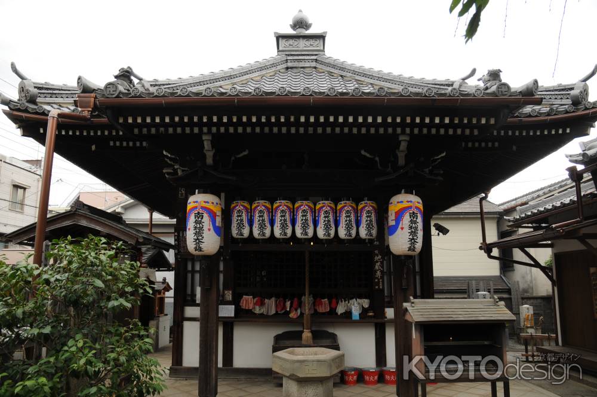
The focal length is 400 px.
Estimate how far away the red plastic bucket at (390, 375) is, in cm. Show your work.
Endpoints: (389, 367), (389, 384)
Actual span ≈ 35.7 cm
Apparent span = 384 − 367 = 17 px
Depth = focal length × actual span ÷ apparent span = 400 × 35.7 ÷ 17 = 840.0 cm
